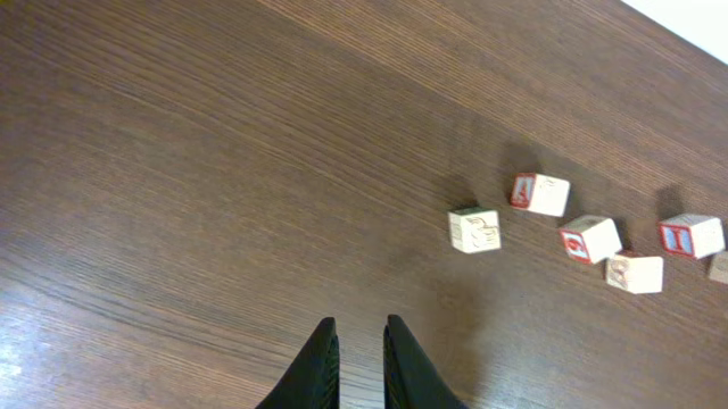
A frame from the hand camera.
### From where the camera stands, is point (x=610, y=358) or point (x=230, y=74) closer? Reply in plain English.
That would be point (x=230, y=74).

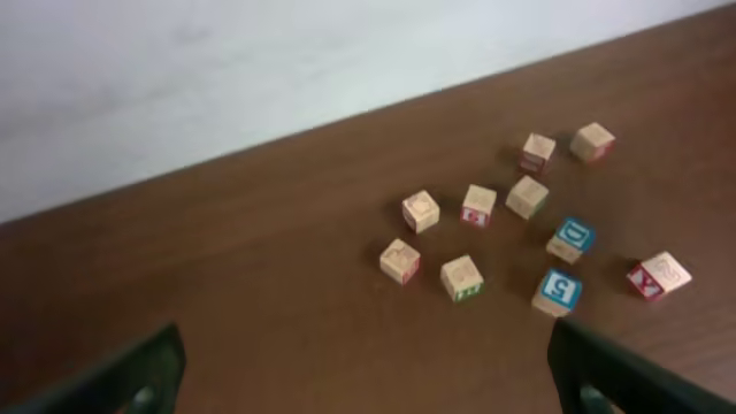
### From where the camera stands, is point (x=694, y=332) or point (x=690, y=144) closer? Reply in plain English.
That would be point (x=694, y=332).

